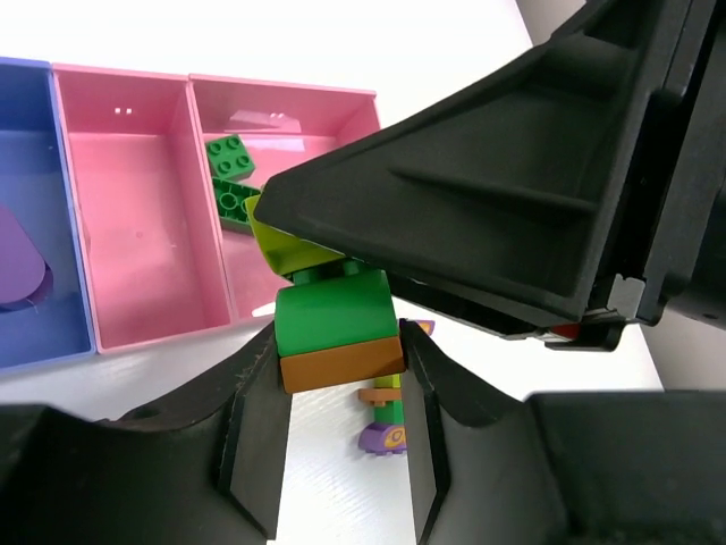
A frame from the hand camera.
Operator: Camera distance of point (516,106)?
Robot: Roughly 11.2 centimeters.
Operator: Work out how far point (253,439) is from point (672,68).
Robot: Roughly 11.9 centimeters.
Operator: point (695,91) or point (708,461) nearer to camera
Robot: Point (708,461).
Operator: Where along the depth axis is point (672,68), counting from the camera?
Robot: Roughly 9.6 centimeters.
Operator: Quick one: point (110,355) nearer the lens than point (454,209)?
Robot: Nope.
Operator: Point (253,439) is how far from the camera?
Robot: Roughly 9.1 centimeters.
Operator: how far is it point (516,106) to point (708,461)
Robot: Roughly 9.9 centimeters.
